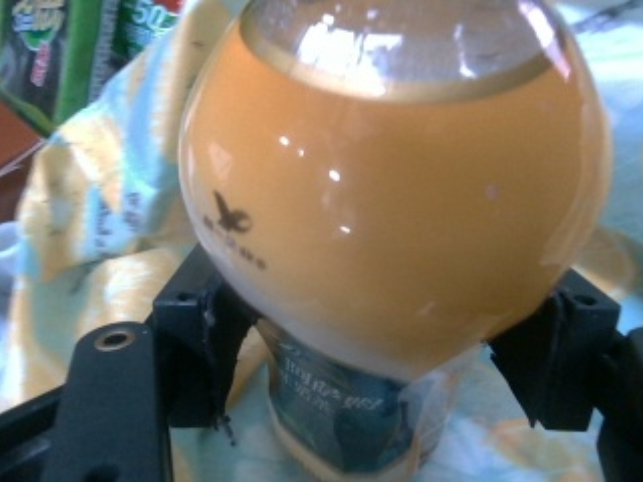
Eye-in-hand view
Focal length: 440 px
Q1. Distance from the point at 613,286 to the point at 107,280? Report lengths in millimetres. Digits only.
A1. 197

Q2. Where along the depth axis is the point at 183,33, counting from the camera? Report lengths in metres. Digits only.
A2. 0.105

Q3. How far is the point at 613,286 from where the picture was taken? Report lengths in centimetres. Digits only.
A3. 18.7

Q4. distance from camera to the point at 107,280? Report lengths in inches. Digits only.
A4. 4.9

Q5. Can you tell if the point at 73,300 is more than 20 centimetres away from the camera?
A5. no

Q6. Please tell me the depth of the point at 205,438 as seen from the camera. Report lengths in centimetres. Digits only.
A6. 15.0

